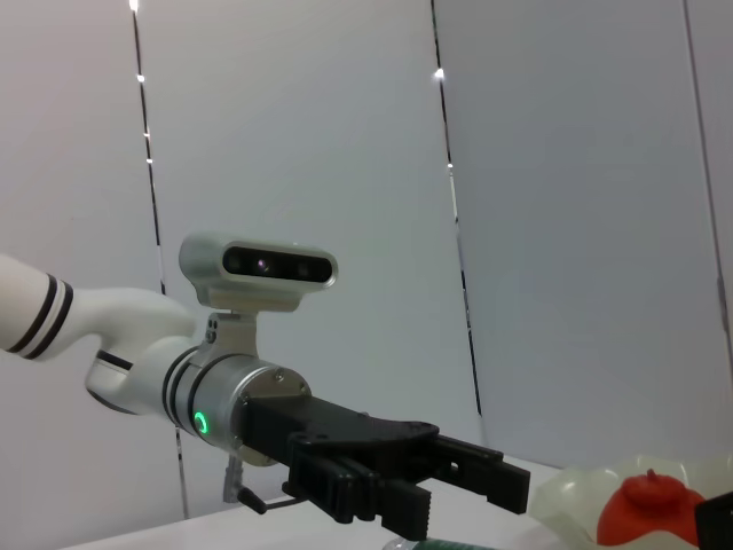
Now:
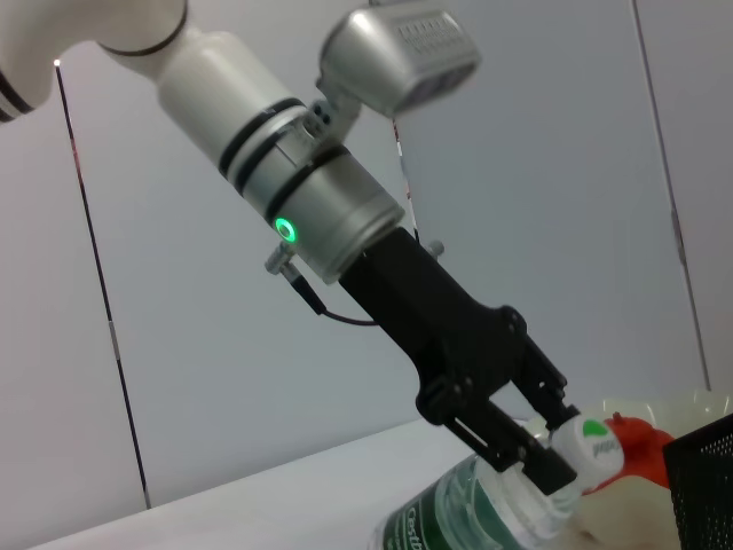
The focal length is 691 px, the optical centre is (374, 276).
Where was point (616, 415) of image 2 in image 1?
[650, 472]
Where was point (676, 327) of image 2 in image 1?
[714, 390]
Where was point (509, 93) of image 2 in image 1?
[563, 150]
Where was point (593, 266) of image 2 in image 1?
[636, 323]
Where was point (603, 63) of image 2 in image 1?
[658, 130]
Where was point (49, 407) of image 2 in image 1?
[104, 413]
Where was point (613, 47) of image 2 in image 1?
[669, 116]
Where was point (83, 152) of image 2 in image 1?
[157, 177]
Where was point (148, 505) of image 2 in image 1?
[185, 515]
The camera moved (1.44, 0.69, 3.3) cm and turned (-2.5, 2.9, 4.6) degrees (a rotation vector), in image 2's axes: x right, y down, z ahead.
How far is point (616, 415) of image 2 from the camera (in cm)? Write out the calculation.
Same point in image 1: (650, 472)
Lens distortion: small
Corrected for the turn = (650, 472) rotated by (2.5, -2.9, -4.6) degrees = (621, 416)
Disparity in x = 621 - 616 = 5 px, too small to triangulate
Depth by eye ≈ 49.8 cm
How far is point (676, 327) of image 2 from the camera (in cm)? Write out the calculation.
Same point in image 1: (714, 390)
Lens distortion: small
Corrected for the turn = (714, 390) rotated by (2.5, -2.9, -4.6) degrees = (677, 332)
Disparity in y = 332 - 327 = 5 px, too small to triangulate
Depth by eye ≈ 62.1 cm
